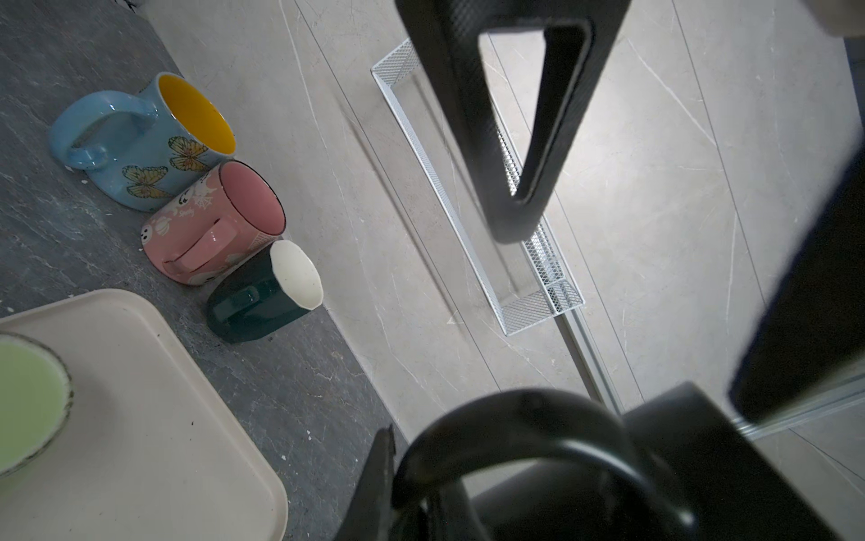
Suppose you stand behind the camera facing the same way. Which shoulder, left or right, is the pink mug at [223, 218] closer to?
=> left
Moving the pink mug at [223, 218] away from the photo's centre by pulling: which side is the puller on, left or right?
=> left
Would tapping the dark green mug at [271, 290] from the right move it closer to the middle of the image?
=> no
Suppose the planner mirrors the frame horizontally. Which side, right or left, holds the dark green mug at [271, 290]?
=> right
Suppose someone pokes the tray at [154, 466] so it slides right in the picture; does it go away from the centre or toward the centre of the frame?
=> toward the centre
In a NumPy image array indexed as img[row, col] with row 0 at the top, is the row index of the dark green mug at [271, 290] smaller than that of the blue butterfly mug at [145, 141]?
=> no
